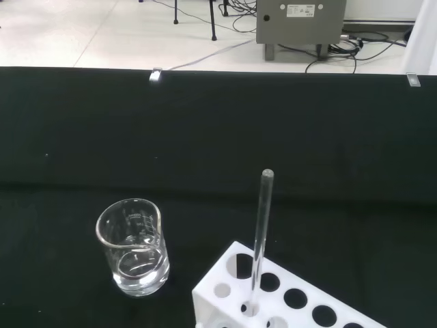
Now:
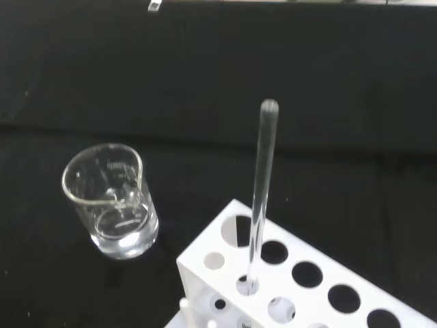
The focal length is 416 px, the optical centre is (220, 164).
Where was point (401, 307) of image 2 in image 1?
[368, 321]
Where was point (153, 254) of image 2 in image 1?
[165, 291]
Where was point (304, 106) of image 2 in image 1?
[287, 163]
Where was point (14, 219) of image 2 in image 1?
[44, 264]
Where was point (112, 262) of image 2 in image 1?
[131, 299]
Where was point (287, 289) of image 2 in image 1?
[280, 310]
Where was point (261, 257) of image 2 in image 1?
[260, 286]
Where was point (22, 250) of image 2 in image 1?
[53, 290]
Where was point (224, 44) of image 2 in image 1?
[217, 111]
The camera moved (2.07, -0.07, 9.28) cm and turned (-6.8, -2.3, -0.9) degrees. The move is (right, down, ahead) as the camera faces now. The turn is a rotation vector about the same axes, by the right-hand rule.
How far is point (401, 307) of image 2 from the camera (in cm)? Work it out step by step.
In image 1: (368, 321)
Lens distortion: small
Without the rotation = (368, 321) rotated by (6.8, 2.3, 0.9) degrees = (379, 271)
Disparity in y = 271 - 307 = -36 px
Pixels from centre = 271 - 164 = 107 px
Depth = (focal length * move down - pixels from centre * move ahead) / disparity = (416 * (-0.07) - 107 * 9.28) / (-36) = (-29.12 - 992.96) / (-36) = -1022.08 / (-36) = 28.4 cm
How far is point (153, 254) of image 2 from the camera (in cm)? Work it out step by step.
In image 1: (165, 291)
Lens distortion: small
Without the rotation = (165, 291) rotated by (6.8, 2.3, 0.9) degrees = (182, 238)
Disparity in x = 182 - 153 = 29 px
Pixels from centre = 182 - 220 = -38 px
Depth = (focal length * move right - pixels from centre * move ahead) / disparity = (416 * 2.07 - (-38) * 9.28) / 29 = (861.12 - (-352.64)) / 29 = 1213.76 / 29 = 41.9 cm
